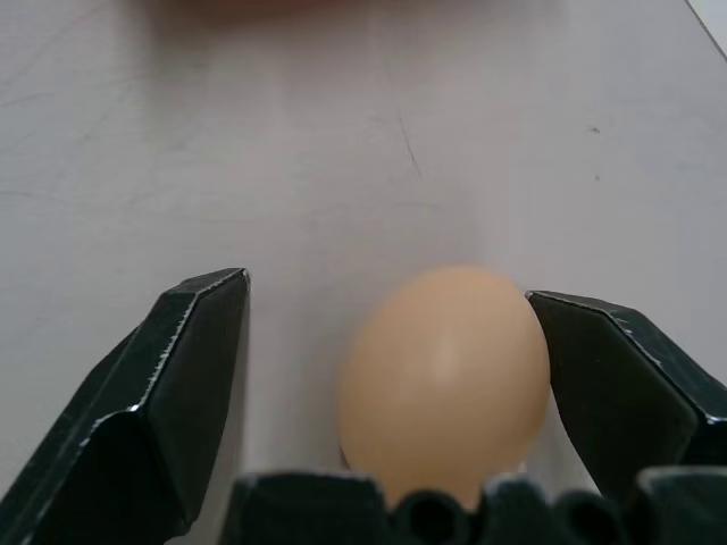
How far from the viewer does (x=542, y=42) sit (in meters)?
0.137

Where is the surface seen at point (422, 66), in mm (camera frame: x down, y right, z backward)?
(-57, 18, -124)

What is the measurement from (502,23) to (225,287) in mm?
116

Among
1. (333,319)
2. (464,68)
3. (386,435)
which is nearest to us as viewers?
(386,435)

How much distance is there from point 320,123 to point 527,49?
7.1 centimetres

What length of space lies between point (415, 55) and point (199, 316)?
0.096 m

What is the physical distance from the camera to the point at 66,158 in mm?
98

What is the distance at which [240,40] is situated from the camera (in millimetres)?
114

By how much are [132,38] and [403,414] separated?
0.109m

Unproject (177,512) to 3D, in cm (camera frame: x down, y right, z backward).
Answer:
(3.5, -2.6, -6.4)

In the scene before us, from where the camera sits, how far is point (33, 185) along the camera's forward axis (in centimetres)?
9.5

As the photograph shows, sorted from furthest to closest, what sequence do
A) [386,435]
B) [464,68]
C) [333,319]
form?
[464,68]
[333,319]
[386,435]

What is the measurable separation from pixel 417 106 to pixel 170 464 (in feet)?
0.335

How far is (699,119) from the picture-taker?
0.481 ft

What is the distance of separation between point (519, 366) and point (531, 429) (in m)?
0.011

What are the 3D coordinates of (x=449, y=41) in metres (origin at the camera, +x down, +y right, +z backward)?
(-0.067, 0.026, -0.129)

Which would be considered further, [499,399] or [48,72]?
[48,72]

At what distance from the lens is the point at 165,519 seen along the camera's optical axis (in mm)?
63

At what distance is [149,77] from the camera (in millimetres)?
107

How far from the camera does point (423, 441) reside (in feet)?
0.233

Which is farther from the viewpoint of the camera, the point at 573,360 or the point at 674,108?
the point at 674,108

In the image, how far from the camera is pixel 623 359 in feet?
0.223

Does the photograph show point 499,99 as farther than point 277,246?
Yes
